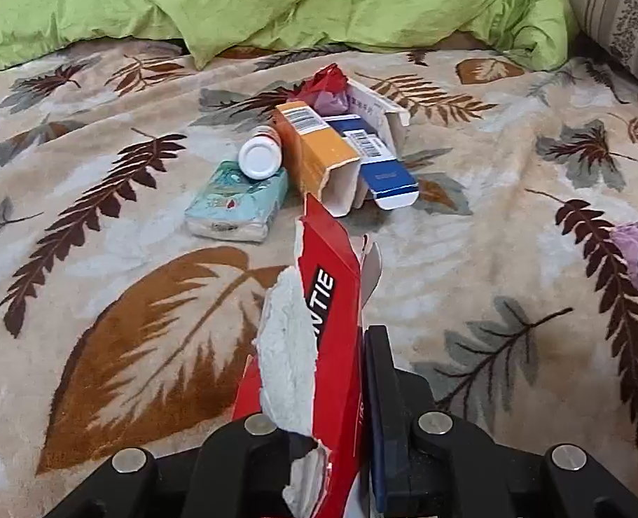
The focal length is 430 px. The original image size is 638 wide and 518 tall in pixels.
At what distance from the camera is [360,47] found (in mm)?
603

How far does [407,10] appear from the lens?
583 millimetres

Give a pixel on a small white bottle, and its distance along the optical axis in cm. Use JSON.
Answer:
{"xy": [260, 154], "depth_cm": 28.9}

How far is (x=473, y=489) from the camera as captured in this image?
0.06 m

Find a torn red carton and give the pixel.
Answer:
(326, 322)

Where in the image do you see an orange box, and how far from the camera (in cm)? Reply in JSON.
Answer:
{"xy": [319, 154], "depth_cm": 27.4}

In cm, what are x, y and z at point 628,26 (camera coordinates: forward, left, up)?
(50.4, -51.8, 38.4)

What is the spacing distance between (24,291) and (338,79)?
286mm

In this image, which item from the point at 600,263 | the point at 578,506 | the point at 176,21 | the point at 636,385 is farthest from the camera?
the point at 176,21

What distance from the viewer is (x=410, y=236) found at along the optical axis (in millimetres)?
281

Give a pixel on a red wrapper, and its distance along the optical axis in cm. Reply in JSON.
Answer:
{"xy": [326, 84], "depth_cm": 32.7}

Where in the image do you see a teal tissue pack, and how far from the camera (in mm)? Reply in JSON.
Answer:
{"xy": [235, 206], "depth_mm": 261}

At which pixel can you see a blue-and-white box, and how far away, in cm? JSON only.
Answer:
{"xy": [379, 164], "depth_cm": 29.1}

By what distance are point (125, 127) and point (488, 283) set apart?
1.154 feet

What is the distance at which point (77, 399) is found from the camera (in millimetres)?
177

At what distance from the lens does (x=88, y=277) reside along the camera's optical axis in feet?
0.78

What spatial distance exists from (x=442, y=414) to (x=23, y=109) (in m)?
0.58

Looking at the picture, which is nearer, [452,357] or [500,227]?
[452,357]

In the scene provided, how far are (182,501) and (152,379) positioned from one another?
136 millimetres

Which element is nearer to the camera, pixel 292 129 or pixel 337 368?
pixel 337 368

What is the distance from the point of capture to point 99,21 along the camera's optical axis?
489 mm

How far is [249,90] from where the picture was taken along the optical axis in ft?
1.47

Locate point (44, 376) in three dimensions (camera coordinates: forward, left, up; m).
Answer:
(0.183, 0.142, -0.063)
